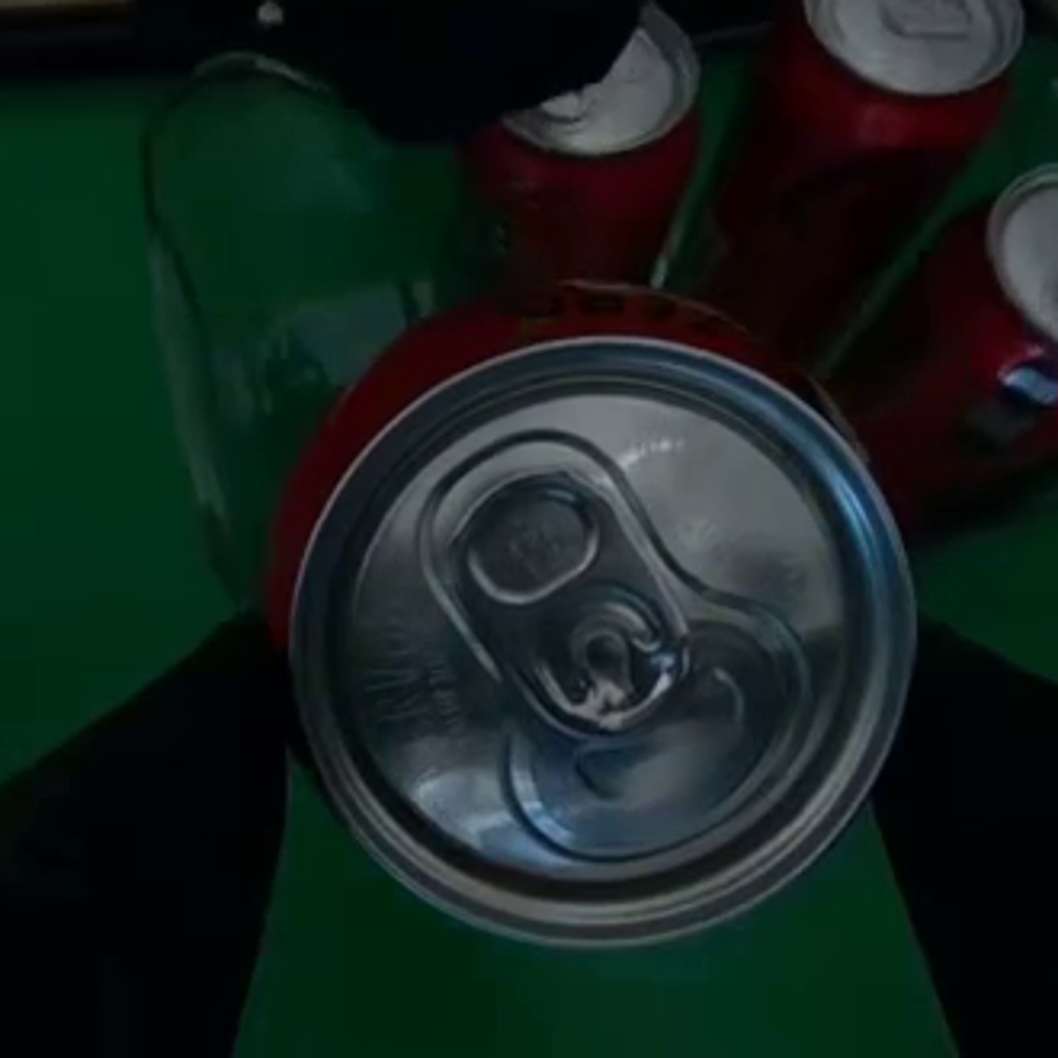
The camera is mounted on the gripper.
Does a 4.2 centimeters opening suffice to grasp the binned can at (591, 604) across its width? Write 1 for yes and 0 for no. 0
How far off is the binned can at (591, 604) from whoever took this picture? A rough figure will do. Around 9 centimeters
